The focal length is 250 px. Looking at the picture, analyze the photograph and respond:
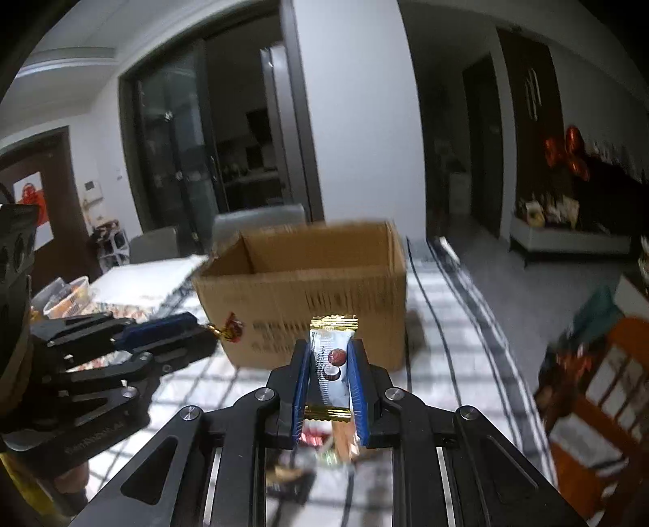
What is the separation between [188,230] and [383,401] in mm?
2062

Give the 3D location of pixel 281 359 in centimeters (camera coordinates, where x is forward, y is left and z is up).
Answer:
(29.8, 5.9, -10.1)

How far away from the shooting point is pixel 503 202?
6.662ft

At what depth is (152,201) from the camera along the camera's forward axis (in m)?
1.65

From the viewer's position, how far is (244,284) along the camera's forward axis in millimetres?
240

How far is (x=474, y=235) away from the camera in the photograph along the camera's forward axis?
7.902 feet

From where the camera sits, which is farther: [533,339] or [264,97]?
[264,97]

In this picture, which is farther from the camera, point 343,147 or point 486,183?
point 486,183

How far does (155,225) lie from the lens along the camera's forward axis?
1.76m

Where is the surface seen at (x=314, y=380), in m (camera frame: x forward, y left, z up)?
(0.110, 0.007, -0.047)

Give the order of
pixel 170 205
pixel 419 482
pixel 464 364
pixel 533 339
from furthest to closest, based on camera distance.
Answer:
pixel 170 205 → pixel 533 339 → pixel 464 364 → pixel 419 482

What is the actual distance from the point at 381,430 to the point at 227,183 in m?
3.88

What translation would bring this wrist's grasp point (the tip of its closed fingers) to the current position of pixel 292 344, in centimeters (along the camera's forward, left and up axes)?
(14.7, 4.2, -3.8)

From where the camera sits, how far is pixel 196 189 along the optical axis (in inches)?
61.38

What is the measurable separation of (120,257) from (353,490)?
7.794 feet

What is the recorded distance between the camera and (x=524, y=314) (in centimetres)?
124.6

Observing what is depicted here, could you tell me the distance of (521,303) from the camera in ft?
4.39

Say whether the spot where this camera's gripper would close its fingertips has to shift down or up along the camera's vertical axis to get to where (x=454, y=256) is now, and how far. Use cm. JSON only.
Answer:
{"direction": "up", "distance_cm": 9.0}

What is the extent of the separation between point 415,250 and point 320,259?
1.035ft

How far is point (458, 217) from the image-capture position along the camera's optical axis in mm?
2996

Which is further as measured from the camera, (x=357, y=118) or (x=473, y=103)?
(x=473, y=103)

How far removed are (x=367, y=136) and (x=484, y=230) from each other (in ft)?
7.02

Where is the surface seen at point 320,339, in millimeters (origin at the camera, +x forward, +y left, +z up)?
(126, 4, -31)

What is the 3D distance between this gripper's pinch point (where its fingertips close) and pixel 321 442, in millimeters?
148

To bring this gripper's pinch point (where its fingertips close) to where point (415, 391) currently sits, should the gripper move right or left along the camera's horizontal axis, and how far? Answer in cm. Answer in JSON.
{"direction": "right", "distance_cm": 10.1}

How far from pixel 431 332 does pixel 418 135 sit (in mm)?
1187

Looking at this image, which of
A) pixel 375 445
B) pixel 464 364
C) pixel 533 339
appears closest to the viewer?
pixel 375 445
